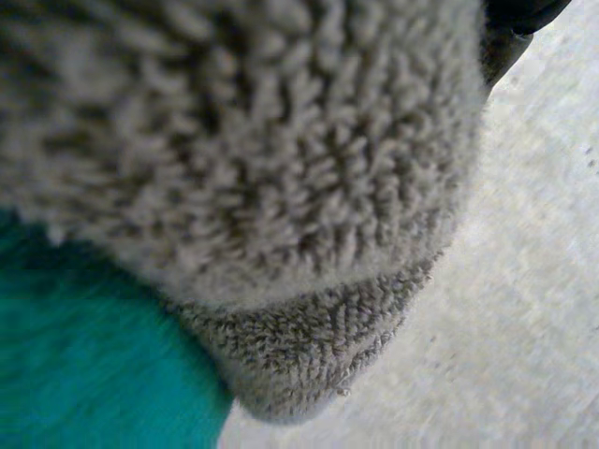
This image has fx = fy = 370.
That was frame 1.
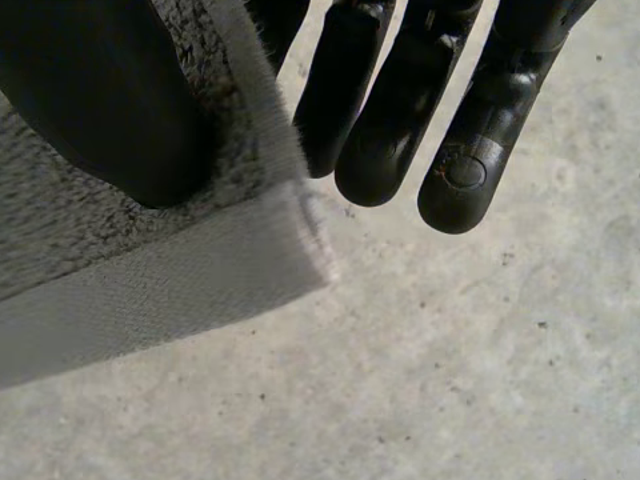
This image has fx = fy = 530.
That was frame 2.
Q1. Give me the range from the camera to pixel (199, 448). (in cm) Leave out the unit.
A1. 53.0

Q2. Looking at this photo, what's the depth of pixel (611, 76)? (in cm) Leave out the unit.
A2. 73.0

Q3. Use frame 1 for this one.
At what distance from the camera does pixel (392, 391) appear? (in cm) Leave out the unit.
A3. 52.8

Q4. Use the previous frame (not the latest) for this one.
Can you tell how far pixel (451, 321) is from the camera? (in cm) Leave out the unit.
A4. 53.3

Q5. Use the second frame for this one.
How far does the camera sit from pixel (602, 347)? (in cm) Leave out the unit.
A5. 72.4

